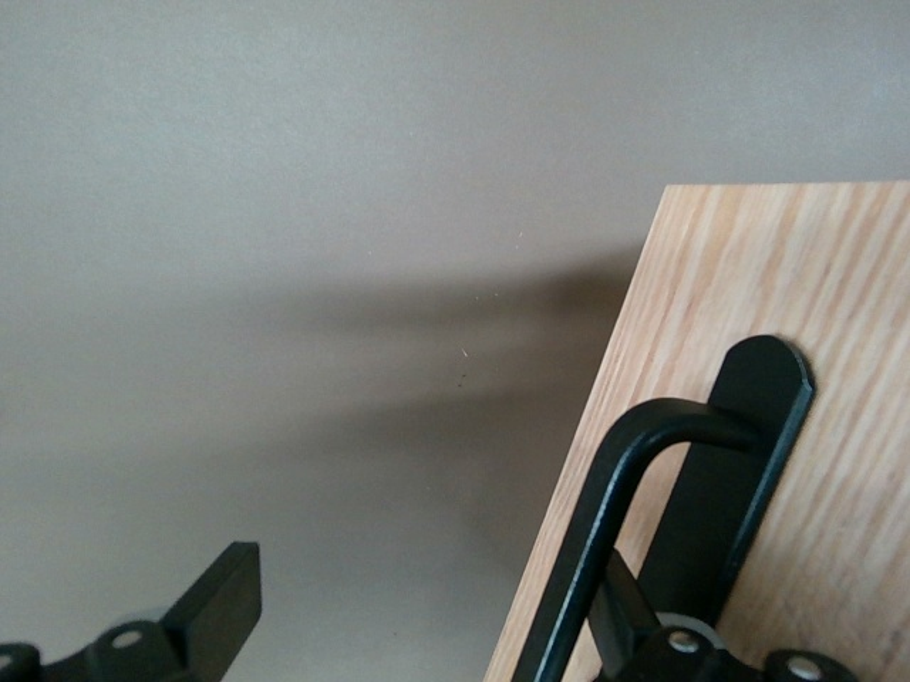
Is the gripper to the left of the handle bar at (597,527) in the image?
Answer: Yes.
